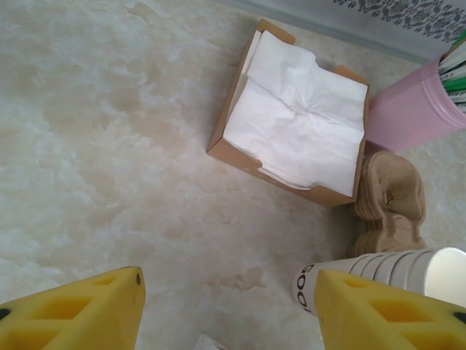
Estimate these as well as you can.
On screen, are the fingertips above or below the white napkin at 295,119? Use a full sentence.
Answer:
The fingertips appear below the white napkin at 295,119 in the 2D image.
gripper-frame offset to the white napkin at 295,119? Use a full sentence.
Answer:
The fingertips will meet the white napkin at 295,119 after a gripper-frame move of 90 millimeters right, 31 millimeters down and 326 millimeters forward.
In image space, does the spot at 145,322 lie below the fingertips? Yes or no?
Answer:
Yes.
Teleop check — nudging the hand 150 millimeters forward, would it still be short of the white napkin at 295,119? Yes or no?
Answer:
yes
